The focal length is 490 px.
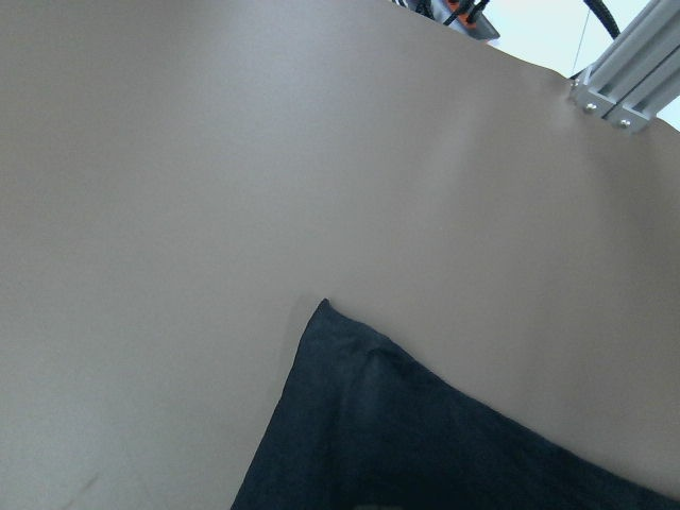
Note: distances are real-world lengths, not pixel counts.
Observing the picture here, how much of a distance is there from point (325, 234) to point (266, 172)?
70 mm

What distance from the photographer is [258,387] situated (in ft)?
1.097

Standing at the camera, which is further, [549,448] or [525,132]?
[525,132]

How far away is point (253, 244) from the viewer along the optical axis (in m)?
0.369

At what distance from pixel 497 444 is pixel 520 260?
14.4 cm

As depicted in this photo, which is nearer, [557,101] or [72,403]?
[72,403]

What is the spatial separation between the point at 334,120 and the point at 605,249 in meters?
0.256

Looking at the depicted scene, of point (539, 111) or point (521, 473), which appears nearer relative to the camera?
point (521, 473)

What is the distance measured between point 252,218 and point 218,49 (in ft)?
0.556

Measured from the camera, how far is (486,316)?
0.378 metres

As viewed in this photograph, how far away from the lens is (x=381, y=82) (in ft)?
1.450

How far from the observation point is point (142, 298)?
341 millimetres

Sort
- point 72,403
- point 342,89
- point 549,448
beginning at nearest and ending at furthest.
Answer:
point 72,403, point 549,448, point 342,89

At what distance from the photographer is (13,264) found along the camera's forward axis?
33.5 centimetres

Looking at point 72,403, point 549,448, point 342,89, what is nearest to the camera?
point 72,403

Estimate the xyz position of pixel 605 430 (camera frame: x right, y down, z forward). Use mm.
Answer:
(197, 129, 367)

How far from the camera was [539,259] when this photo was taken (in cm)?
40.4

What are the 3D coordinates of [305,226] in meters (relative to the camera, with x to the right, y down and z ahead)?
(-0.027, -0.024, 0.381)

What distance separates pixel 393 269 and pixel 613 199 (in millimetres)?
222

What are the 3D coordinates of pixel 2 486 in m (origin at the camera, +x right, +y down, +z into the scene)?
(-0.200, 0.135, 0.290)

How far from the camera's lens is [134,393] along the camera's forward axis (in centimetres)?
31.8

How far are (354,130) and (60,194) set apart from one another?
23.4 centimetres

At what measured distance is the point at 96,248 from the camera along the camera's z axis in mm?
348
